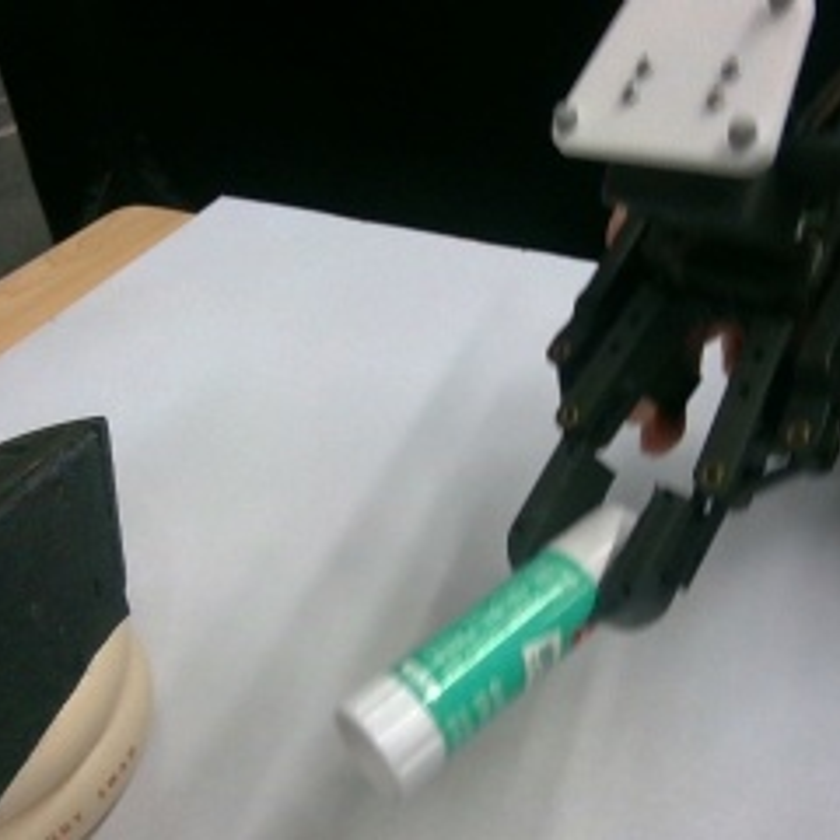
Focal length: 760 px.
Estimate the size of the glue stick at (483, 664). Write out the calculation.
Real size ≈ 7.9 cm
Opposite edges: (357, 762), (604, 572)
Size in the image = sqrt((604 - 357)^2 + (762 - 572)^2) = 312 px
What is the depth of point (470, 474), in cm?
37.3
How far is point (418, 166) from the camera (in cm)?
122.7
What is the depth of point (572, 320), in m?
0.24
